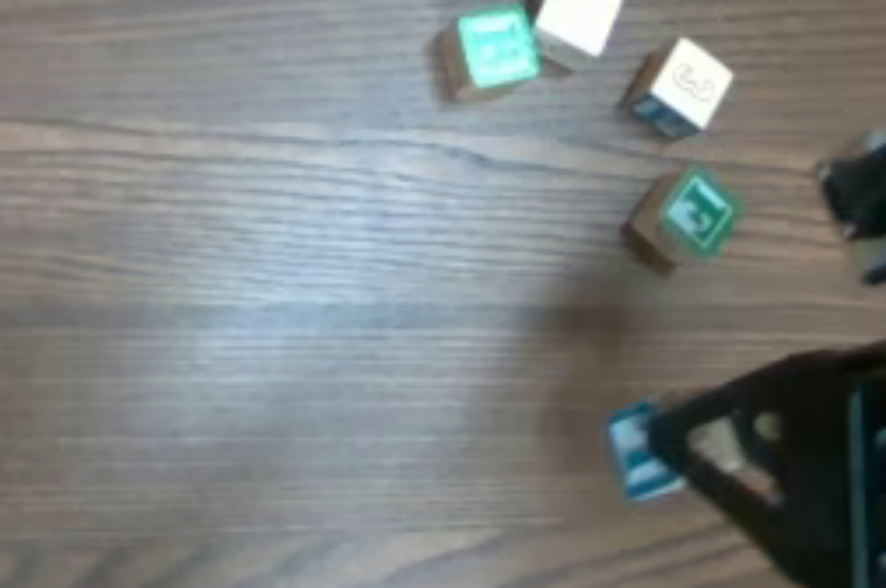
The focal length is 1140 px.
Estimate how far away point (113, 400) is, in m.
0.430
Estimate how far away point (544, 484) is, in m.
0.475
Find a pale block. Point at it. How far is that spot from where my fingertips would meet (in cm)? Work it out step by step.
Where the fingertips would meet: pixel (501, 576), depth ≈ 9.5 cm
Pale block: pixel (684, 85), depth ≈ 48.5 cm
Forward = object depth - fingertip depth = 48.5 - 9.5 = 39.0 cm
Right of the fingertips ≈ 7.4 cm
Down from the fingertips ≈ -7.1 cm
Total distance = √(forward² + right² + down²) = √(39.0² + 7.4² + (-7.1)²) = 40.3 cm
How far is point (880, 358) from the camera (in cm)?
31.6
